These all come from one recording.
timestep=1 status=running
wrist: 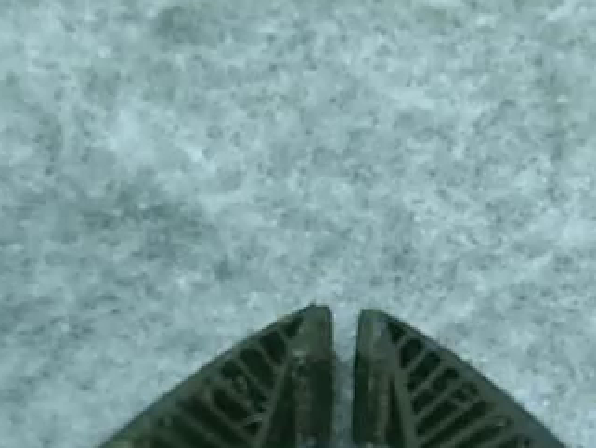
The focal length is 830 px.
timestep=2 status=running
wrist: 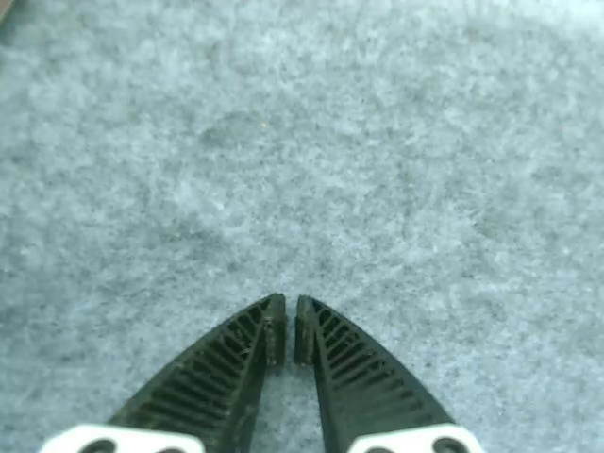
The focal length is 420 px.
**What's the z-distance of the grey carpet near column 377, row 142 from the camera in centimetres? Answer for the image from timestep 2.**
12.2 cm

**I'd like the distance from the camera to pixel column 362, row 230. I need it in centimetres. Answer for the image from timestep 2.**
12.2 cm

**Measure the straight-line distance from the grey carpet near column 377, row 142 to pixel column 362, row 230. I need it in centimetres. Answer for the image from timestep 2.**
2.6 cm

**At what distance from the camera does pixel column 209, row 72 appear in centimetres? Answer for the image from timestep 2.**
11.7 cm

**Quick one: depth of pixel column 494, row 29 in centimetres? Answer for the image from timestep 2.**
12.7 cm

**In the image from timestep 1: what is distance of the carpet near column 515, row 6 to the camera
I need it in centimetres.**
12.1 cm

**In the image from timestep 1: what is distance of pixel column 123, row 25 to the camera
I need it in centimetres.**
12.1 cm

